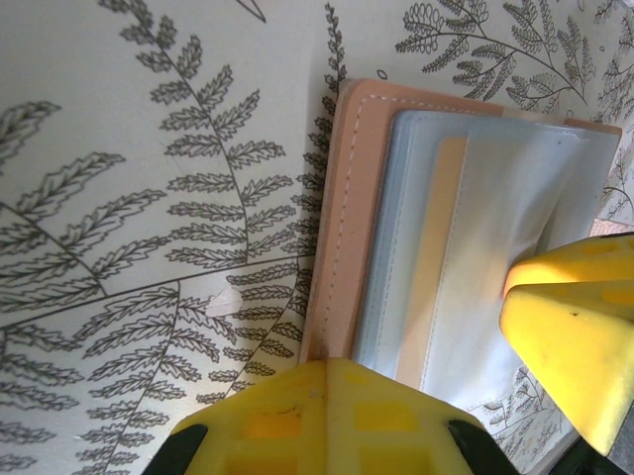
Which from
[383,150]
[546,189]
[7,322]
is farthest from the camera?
[546,189]

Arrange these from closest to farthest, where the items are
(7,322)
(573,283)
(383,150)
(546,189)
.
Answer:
(7,322)
(383,150)
(573,283)
(546,189)

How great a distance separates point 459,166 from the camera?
99 millimetres

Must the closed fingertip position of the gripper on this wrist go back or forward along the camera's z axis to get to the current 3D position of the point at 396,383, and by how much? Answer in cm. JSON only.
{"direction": "back", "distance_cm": 1.7}

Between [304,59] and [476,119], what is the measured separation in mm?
51

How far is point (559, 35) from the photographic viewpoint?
12.1 centimetres

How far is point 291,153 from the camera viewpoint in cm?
7.4

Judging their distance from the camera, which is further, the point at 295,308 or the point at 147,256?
the point at 295,308

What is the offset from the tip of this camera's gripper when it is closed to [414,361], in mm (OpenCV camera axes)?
(27, 3, 23)

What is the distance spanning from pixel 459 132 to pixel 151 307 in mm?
79

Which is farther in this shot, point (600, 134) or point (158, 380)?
point (600, 134)

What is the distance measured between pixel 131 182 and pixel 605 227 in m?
0.244

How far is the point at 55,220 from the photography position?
5.3 centimetres

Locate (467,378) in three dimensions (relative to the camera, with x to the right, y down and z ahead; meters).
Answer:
(0.056, 0.054, 0.148)

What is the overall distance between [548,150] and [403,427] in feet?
0.344

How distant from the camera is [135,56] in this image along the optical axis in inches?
2.10

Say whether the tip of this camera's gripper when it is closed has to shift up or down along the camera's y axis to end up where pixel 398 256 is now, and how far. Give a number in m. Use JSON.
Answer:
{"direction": "up", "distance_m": 0.030}

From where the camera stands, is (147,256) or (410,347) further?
(410,347)

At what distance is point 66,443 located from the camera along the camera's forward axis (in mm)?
64

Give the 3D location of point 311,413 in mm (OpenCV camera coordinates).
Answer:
(-2, 31, 67)

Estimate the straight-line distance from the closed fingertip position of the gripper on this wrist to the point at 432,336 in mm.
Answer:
41

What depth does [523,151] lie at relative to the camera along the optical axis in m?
0.117

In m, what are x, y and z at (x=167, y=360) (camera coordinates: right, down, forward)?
(-0.028, 0.023, 0.071)

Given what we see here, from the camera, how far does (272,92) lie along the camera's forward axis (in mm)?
68

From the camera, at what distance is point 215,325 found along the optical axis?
0.246 ft

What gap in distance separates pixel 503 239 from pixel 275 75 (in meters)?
0.094
